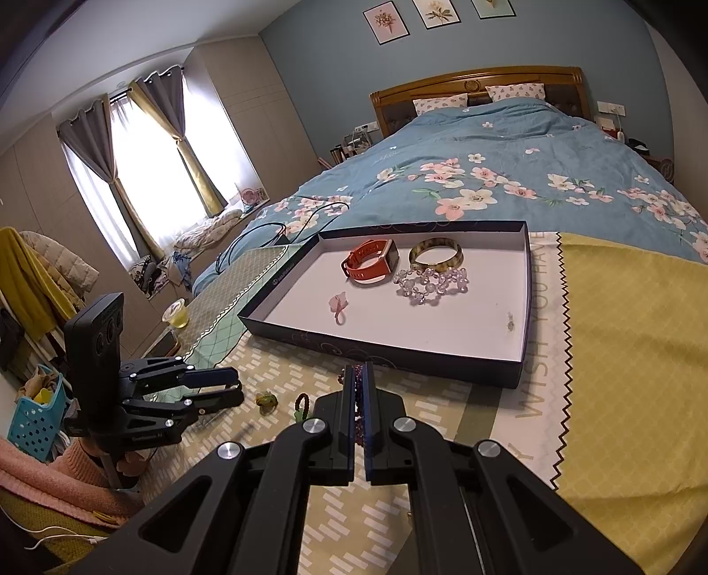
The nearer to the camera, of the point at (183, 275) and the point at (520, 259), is the point at (520, 259).
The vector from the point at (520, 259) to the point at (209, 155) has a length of 2.83 m.
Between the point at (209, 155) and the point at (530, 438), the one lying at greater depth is the point at (209, 155).
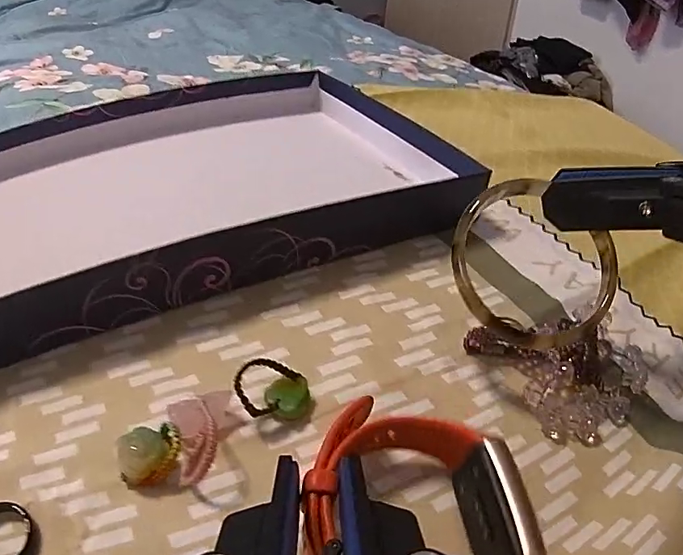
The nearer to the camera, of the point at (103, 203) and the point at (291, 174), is the point at (103, 203).
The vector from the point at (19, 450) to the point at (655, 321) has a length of 0.29 m.
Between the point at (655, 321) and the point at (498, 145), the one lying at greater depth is the point at (498, 145).
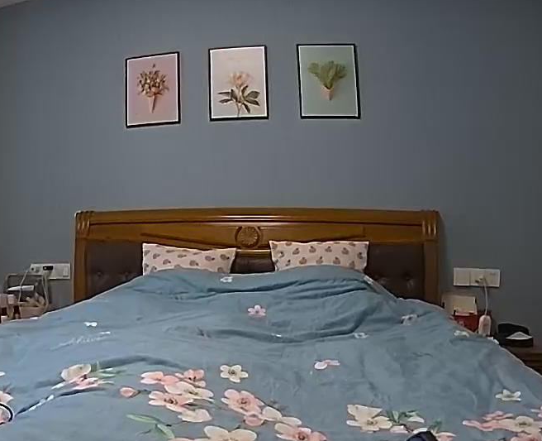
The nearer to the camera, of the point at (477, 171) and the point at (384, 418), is the point at (384, 418).
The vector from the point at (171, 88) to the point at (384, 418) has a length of 2.12 m.
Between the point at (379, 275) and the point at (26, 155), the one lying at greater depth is the point at (26, 155).
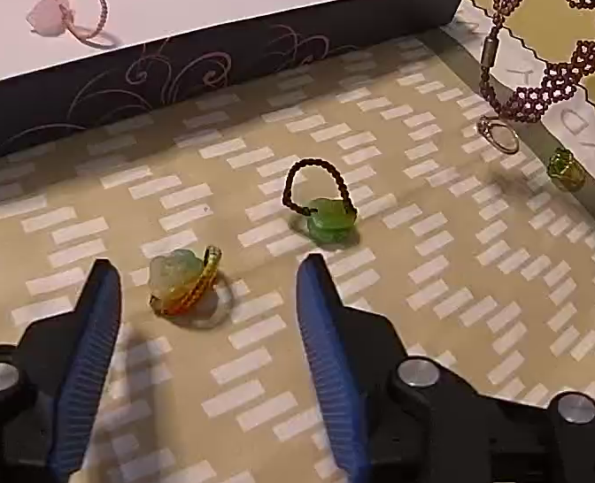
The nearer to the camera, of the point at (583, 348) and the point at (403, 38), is the point at (583, 348).
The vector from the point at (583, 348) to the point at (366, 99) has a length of 0.13 m.
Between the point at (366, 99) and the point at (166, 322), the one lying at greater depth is the point at (366, 99).
